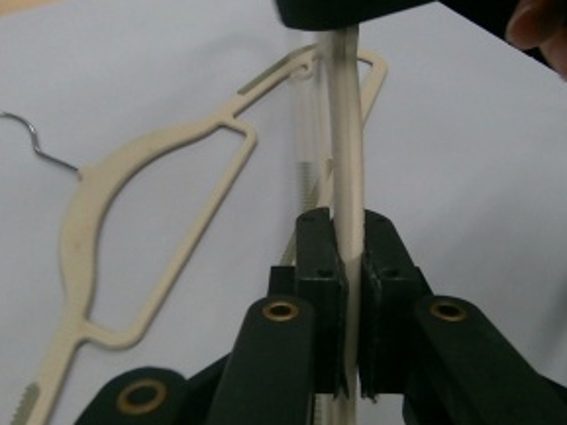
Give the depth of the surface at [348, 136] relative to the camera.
85 millimetres.
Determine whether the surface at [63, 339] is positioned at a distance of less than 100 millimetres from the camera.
no
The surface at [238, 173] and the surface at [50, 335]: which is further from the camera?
the surface at [238, 173]
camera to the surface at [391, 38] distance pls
The camera is 371 millimetres from the surface at [391, 38].
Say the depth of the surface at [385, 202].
Its depth is about 260 millimetres.
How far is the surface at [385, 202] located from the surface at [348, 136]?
It's about 182 millimetres.
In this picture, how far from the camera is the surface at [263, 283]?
215 millimetres or so.
